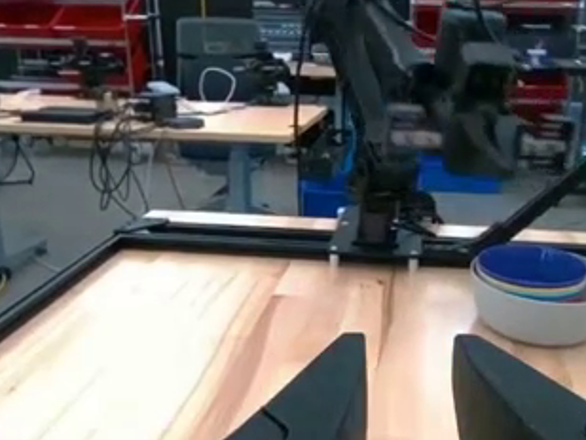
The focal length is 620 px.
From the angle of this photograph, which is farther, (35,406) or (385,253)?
(385,253)

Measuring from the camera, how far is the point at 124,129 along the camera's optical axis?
243.1 centimetres

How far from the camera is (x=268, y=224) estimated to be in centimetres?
100.1

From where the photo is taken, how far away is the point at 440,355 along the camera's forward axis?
0.623 metres

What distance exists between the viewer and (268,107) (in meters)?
2.858

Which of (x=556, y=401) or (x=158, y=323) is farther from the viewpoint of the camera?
(x=158, y=323)

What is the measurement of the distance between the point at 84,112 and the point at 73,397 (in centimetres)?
221.9

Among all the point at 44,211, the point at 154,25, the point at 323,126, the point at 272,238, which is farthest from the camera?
the point at 154,25

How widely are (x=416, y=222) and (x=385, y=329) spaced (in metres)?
0.267

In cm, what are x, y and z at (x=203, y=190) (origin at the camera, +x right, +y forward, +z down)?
(-48.3, 351.0, -15.8)

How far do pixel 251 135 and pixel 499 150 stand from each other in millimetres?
1798

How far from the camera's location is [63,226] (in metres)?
3.812

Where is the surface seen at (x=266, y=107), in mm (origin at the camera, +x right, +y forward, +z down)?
(-110, 2856, -508)

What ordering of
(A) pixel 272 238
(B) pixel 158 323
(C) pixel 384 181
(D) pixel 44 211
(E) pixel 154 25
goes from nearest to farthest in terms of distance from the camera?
1. (B) pixel 158 323
2. (C) pixel 384 181
3. (A) pixel 272 238
4. (D) pixel 44 211
5. (E) pixel 154 25

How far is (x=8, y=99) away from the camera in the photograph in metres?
3.008

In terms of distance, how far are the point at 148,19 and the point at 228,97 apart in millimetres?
2848

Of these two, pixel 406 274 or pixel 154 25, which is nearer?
pixel 406 274

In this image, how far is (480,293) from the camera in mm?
666

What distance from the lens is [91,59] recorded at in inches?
126.53

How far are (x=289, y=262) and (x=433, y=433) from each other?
0.420m

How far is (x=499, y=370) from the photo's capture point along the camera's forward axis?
8.4 centimetres

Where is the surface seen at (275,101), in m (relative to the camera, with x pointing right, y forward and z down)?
(-0.071, 3.014, -0.564)

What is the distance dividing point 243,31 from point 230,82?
1.910 ft
